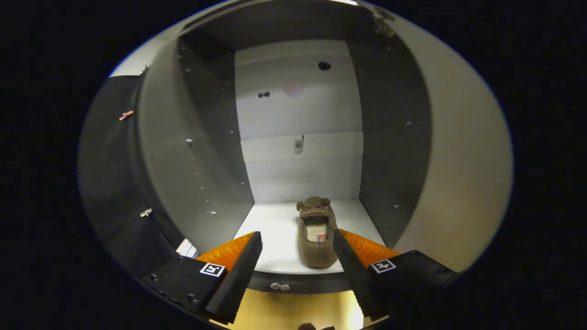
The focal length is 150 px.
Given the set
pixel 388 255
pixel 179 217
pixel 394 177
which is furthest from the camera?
pixel 394 177

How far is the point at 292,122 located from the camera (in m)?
0.392

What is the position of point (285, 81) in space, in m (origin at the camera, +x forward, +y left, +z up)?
(0.347, 0.033, 0.284)

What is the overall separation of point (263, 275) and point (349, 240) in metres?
0.211

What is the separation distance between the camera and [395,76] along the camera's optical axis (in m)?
0.160

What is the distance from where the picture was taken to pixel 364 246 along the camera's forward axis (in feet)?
0.324

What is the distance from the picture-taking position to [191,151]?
0.690 feet

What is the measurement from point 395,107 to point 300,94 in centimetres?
25.5

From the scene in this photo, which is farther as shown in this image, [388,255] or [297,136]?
[297,136]

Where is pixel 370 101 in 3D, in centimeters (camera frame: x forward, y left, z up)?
(28.8, -17.2, 18.8)

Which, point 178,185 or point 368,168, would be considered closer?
point 178,185

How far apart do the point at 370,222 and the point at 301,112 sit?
0.382 metres

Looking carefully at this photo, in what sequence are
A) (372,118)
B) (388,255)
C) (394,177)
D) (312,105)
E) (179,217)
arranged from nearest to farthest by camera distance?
(388,255)
(179,217)
(394,177)
(372,118)
(312,105)

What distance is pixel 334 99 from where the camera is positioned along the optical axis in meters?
0.359

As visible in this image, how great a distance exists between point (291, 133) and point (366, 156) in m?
0.221

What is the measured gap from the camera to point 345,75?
1.067 feet

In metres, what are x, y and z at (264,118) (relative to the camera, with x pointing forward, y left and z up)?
(0.390, 0.091, 0.170)

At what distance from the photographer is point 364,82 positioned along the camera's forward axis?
0.286m

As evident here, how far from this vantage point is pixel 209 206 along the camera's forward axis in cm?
24.9

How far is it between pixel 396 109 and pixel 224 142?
0.369m

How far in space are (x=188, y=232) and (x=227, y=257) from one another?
15.5cm

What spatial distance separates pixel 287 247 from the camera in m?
0.287
